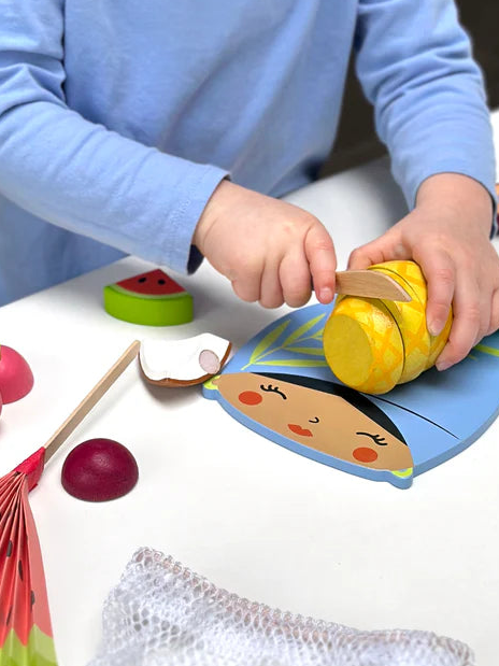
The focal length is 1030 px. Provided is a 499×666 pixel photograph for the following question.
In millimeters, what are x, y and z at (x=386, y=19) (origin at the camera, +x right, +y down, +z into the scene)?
(107, -244, 799)

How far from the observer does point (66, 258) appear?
874mm

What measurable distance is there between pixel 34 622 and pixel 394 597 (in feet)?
0.50

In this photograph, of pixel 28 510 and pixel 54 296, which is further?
pixel 54 296

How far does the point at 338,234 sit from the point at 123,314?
0.18 metres

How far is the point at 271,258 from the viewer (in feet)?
1.94

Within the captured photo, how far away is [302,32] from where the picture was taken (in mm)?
791

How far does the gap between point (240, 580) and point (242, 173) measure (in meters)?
0.48

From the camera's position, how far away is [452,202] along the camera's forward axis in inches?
26.1

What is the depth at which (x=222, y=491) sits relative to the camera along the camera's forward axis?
501 millimetres

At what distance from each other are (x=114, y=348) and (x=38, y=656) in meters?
0.23

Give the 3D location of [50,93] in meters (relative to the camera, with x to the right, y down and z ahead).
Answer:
(-0.13, -0.16, 0.68)

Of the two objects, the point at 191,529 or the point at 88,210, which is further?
the point at 88,210

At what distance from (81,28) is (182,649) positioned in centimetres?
46

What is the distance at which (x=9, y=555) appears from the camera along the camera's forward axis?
1.44 ft

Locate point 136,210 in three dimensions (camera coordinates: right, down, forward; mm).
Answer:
(-69, -75, 626)

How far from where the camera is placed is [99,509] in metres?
0.49

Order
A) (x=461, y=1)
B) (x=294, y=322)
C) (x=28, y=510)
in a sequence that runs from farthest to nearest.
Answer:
(x=461, y=1) > (x=294, y=322) > (x=28, y=510)

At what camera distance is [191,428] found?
0.54m

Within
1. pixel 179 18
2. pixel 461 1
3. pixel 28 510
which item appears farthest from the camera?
pixel 461 1

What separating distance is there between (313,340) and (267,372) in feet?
0.16

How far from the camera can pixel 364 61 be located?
83cm

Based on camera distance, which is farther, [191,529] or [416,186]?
[416,186]
